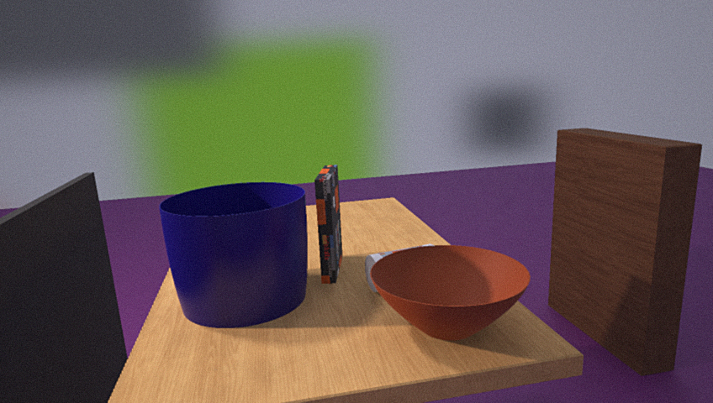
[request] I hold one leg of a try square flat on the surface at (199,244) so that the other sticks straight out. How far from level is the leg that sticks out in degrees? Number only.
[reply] 1
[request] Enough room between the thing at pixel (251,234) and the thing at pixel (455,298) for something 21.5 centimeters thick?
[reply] no
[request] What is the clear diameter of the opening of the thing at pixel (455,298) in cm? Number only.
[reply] 19.8
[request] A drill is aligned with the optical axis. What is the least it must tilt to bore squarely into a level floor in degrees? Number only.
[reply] 76
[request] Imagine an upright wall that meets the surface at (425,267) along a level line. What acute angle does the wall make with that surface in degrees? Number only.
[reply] 37
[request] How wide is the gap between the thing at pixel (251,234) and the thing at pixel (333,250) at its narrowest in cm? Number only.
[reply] 1.9
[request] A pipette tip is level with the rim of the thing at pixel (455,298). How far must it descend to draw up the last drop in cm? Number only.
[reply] 7.4
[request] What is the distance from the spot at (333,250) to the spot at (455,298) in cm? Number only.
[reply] 21.0
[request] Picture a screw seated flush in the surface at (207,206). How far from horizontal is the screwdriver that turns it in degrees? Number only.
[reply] 1
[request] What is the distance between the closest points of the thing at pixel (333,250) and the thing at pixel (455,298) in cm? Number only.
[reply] 12.0
